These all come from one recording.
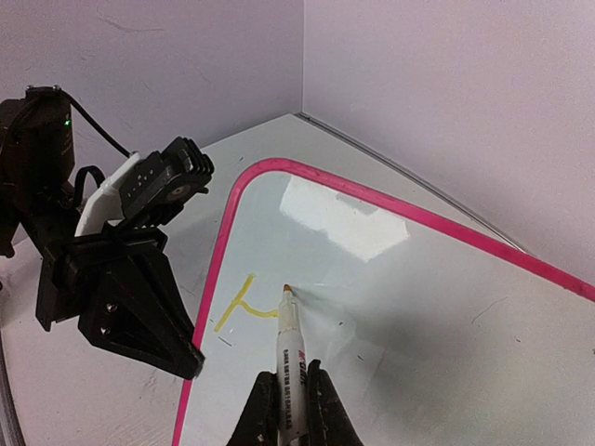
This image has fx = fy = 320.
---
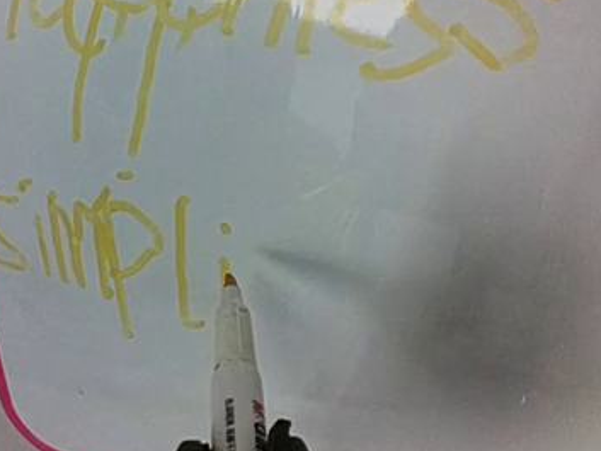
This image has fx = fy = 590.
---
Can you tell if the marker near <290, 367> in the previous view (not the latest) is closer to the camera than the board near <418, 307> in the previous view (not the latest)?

yes

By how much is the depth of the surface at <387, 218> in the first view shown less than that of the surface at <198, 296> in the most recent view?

47 mm

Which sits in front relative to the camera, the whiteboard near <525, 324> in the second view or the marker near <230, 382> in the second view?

the marker

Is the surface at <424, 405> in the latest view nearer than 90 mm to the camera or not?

no

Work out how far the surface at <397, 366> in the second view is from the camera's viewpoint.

roughly 162 mm

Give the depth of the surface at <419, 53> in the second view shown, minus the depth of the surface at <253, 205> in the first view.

-21 mm

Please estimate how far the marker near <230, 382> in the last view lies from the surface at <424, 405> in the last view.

roughly 76 mm

